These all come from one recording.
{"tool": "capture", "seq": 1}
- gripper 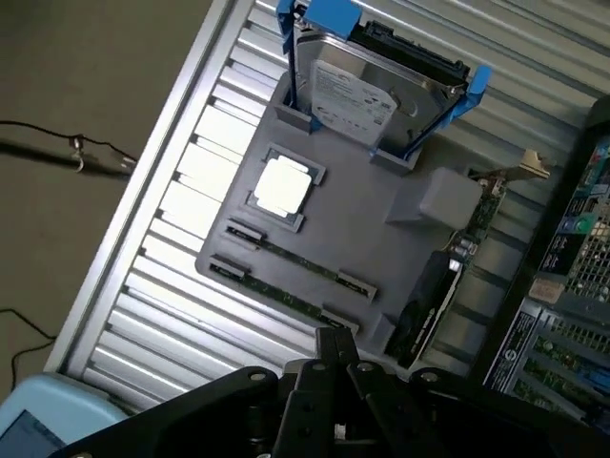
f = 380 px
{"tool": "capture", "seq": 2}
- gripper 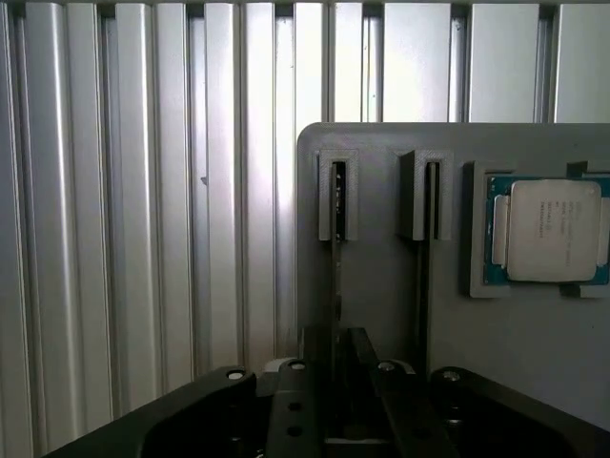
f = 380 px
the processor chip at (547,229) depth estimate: 153 millimeters.
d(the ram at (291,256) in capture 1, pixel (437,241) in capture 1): 136 millimeters.
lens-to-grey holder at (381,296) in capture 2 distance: 169 millimeters.
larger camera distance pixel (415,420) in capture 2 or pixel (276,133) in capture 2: Pixel (276,133) in capture 2.
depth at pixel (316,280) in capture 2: 170 millimeters.
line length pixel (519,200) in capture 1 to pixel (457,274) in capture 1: 137 millimeters.
